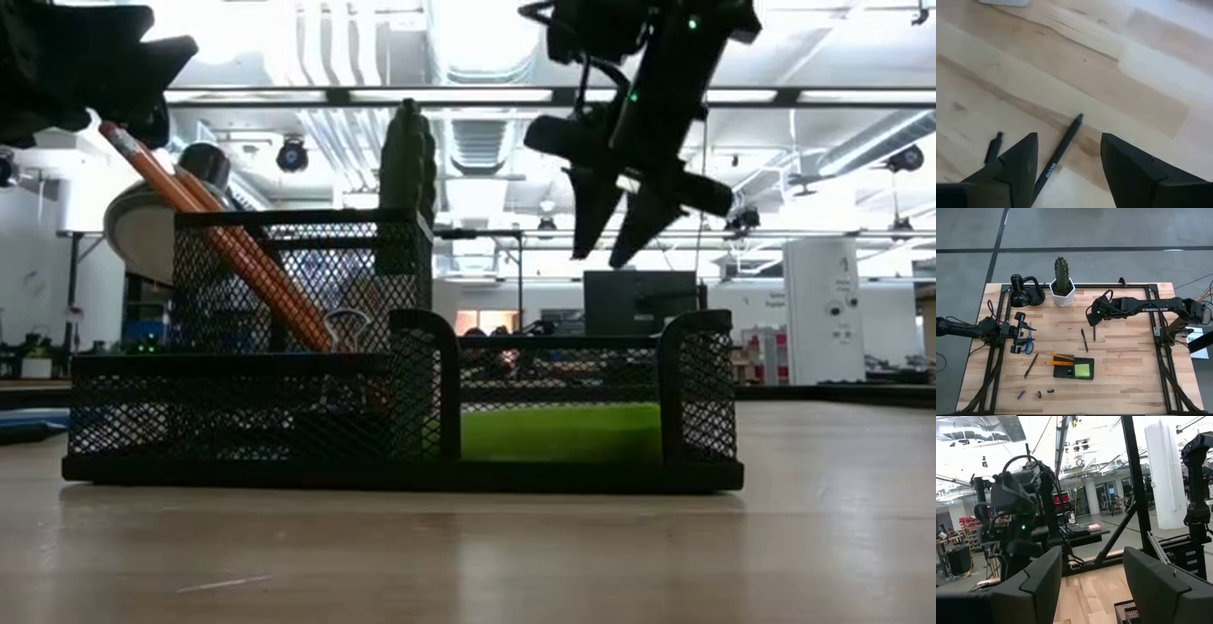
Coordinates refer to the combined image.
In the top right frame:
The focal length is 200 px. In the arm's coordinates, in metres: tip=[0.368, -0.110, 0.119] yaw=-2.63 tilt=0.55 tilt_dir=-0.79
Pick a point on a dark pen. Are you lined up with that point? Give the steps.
Dark pen: at (1058, 155)
Going straight down, the gripper lands at: (1081, 142)
Gap right in the picture ≈ -0.026 m
Gap up in the picture ≈ -0.014 m
Picture right, in the arm's axes = (cos(yaw), sin(yaw)) = (cos(-2.63), sin(-2.63)) = (-0.872, -0.490)
Picture up, in the arm's axes = (-sin(yaw), cos(yaw)) = (0.490, -0.872)
Move = gap right × picture right + gap up × picture up = -0.026 × (-0.872, -0.490) + (-0.014) × (0.490, -0.872) = (0.016, 0.025) m
Target = tip + move = (0.368, -0.110) + (0.016, 0.025) = (0.384, -0.085) m
Distance to move = √(0.016² + 0.025²) = 0.030 m
Lined up (within 0.02 m)? 0.030 ≥ 0.02, so no
